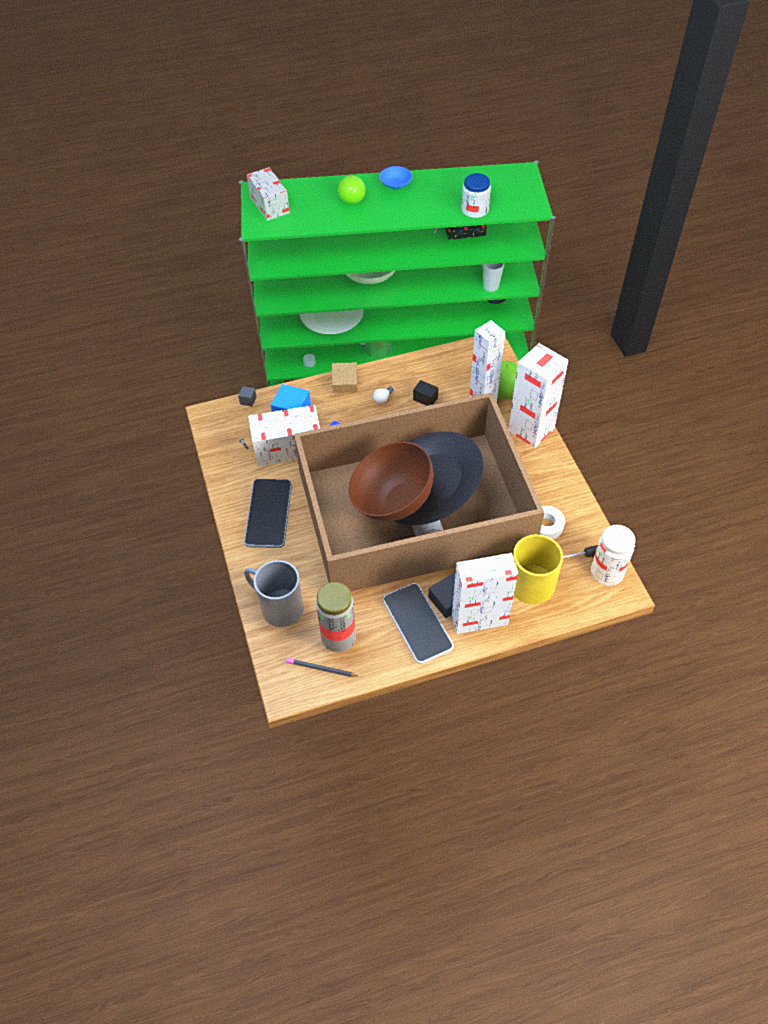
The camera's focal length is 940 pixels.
the box located at x=344, y=377 depth from viewpoint ... 6.6 ft
pixel x=178, y=963/the phone located at x=268, y=513 closer to camera ... the phone located at x=268, y=513
the block located at x=425, y=393 range from camera ... 6.5 ft
pixel x=486, y=306 vs pixel x=342, y=829 nearer ... pixel x=342, y=829
pixel x=418, y=767 behind pixel x=507, y=541 (depth) ... 2.3 ft
pixel x=105, y=636 depth from viewpoint ... 8.8 ft
pixel x=574, y=305 range from camera ... 11.3 ft
